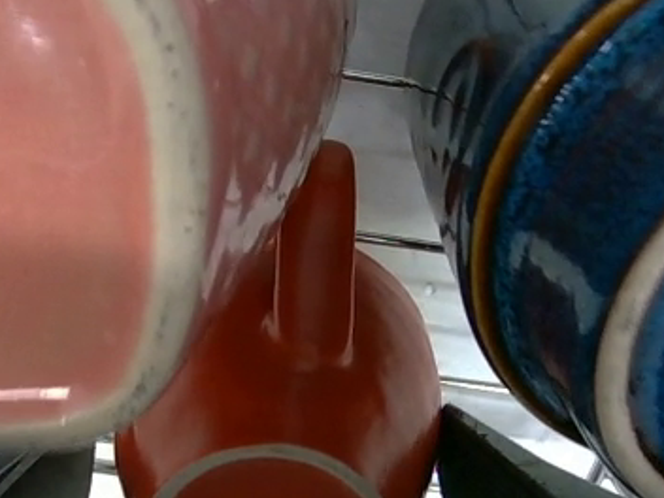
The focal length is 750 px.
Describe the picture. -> A close-up shows glossy pink, orange-red and blue ceramic pieces with their bases towards the camera, resting among metal wires in front of a pale surface.
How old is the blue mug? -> I can't tell its age from the photo.
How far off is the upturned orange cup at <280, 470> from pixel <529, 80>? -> Around 6.1cm.
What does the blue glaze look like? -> It is glossy and mottled, with lighter and darker blue speckles.
